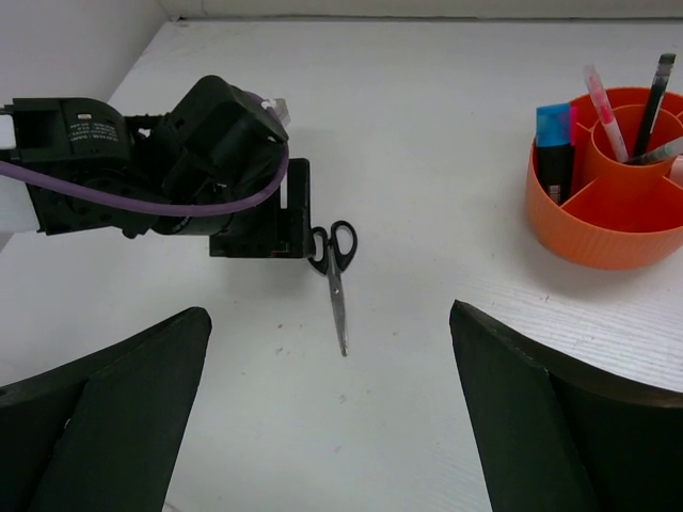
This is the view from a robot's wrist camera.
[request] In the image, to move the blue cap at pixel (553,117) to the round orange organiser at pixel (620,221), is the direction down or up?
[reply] down
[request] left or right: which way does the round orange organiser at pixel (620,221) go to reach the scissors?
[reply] left
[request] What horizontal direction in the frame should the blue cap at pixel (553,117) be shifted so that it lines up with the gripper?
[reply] left
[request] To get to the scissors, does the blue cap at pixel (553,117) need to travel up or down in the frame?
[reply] down
